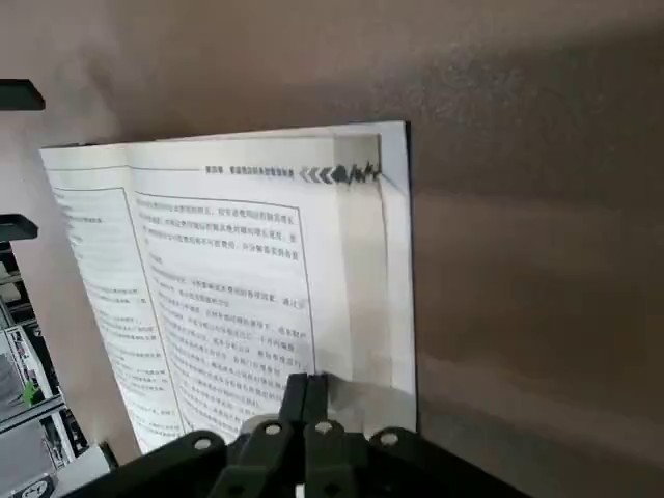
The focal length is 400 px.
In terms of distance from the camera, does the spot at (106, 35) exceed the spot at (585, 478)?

yes

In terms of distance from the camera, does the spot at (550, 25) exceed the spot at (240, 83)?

no

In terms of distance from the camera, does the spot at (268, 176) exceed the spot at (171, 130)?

no

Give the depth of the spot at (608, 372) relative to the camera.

9 centimetres

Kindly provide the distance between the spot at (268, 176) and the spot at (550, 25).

9 centimetres

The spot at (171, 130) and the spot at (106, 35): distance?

8 centimetres

